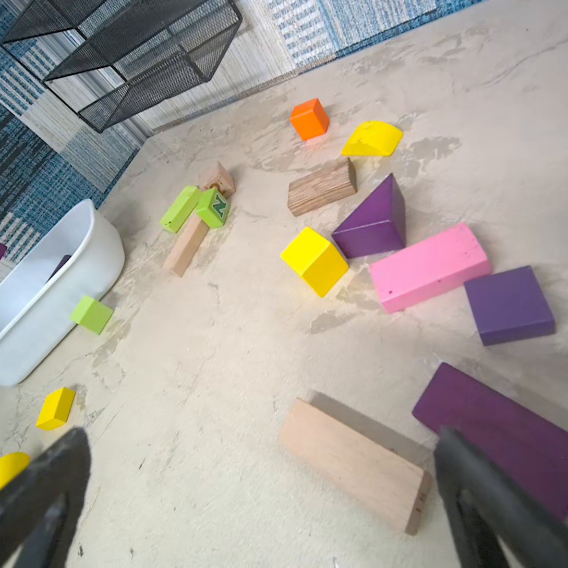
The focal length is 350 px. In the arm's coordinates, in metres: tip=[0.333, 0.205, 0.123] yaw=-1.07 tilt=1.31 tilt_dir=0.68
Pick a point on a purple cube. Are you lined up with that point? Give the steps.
Purple cube: pixel (510, 308)
Going straight down, the gripper lands at: (388, 523)
Error right in the image ~ 0.080 m
Error up in the image ~ 0.071 m
Image right, in the arm's axes = (cos(yaw), sin(yaw)) = (cos(-1.07), sin(-1.07)) = (0.480, -0.877)
Image up, in the arm's axes = (-sin(yaw), cos(yaw)) = (0.877, 0.480)
Move = error right * image right + error up * image up = 0.080 * (0.480, -0.877) + 0.071 * (0.877, 0.480) = (0.101, -0.036) m
Goal = tip + move = (0.333, 0.205) + (0.101, -0.036) = (0.434, 0.169) m
Length of the move = sqrt(0.101**2 + (-0.036)**2) = 0.107 m
Lined up (within 0.02 m)? 0.107 >= 0.02, so no
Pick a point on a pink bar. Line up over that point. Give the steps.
Pink bar: pixel (423, 271)
Going straight down, the gripper lands at: (388, 523)
Error right in the image ~ 0.051 m
Error up in the image ~ 0.108 m
Image right, in the arm's axes = (cos(yaw), sin(yaw)) = (cos(-1.07), sin(-1.07)) = (0.480, -0.877)
Image up, in the arm's axes = (-sin(yaw), cos(yaw)) = (0.877, 0.480)
Move = error right * image right + error up * image up = 0.051 * (0.480, -0.877) + 0.108 * (0.877, 0.480) = (0.119, 0.007) m
Goal = tip + move = (0.333, 0.205) + (0.119, 0.007) = (0.452, 0.212) m
Length of the move = sqrt(0.119**2 + 0.007**2) = 0.119 m
Already lined up (within 0.02 m)? 0.119 >= 0.02, so no
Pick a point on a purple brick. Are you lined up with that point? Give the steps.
Purple brick: pixel (538, 454)
Going straight down, the gripper lands at: (388, 523)
Error right in the image ~ 0.064 m
Error up in the image ~ 0.015 m
Image right, in the arm's axes = (cos(yaw), sin(yaw)) = (cos(-1.07), sin(-1.07)) = (0.480, -0.877)
Image up, in the arm's axes = (-sin(yaw), cos(yaw)) = (0.877, 0.480)
Move = error right * image right + error up * image up = 0.064 * (0.480, -0.877) + 0.015 * (0.877, 0.480) = (0.044, -0.049) m
Goal = tip + move = (0.333, 0.205) + (0.044, -0.049) = (0.377, 0.156) m
Length of the move = sqrt(0.044**2 + (-0.049)**2) = 0.066 m
Lined up (within 0.02 m)? 0.066 >= 0.02, so no
